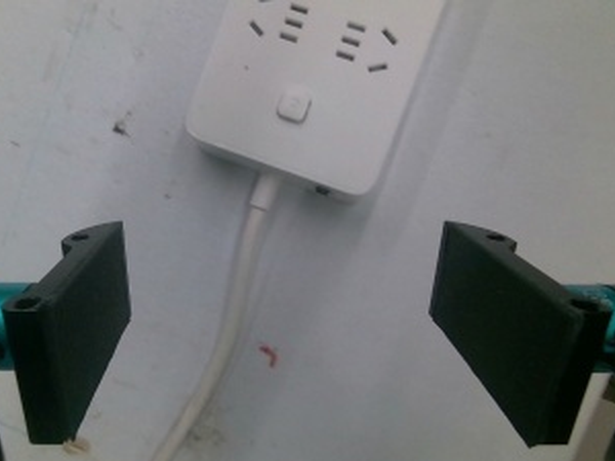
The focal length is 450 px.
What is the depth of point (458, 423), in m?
0.21
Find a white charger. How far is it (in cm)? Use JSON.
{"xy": [316, 62], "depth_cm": 18.6}
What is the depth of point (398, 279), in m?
0.21
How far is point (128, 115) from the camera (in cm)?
22.6
